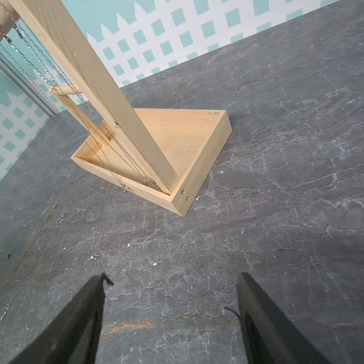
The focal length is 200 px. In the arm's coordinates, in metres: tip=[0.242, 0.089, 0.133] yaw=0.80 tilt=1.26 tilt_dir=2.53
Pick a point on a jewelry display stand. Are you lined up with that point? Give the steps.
Jewelry display stand: pixel (167, 141)
Spot straight below the gripper: (235, 336)
Error right in the picture ≈ -0.063 m
Error up in the picture ≈ 0.275 m
Picture right, in the arm's axes = (cos(yaw), sin(yaw)) = (cos(0.80), sin(0.80)) = (0.697, 0.717)
Picture up, in the arm's axes = (-sin(yaw), cos(yaw)) = (-0.717, 0.697)
Move = error right · picture right + error up · picture up = -0.063 · (0.697, 0.717) + 0.275 · (-0.717, 0.697) = (-0.241, 0.147) m
Target = tip + move = (0.242, 0.089) + (-0.241, 0.147) = (0.001, 0.236) m
Length of the move = √((-0.241)² + 0.147²) = 0.282 m
Lined up (within 0.02 m)? 0.282 ≥ 0.02, so no
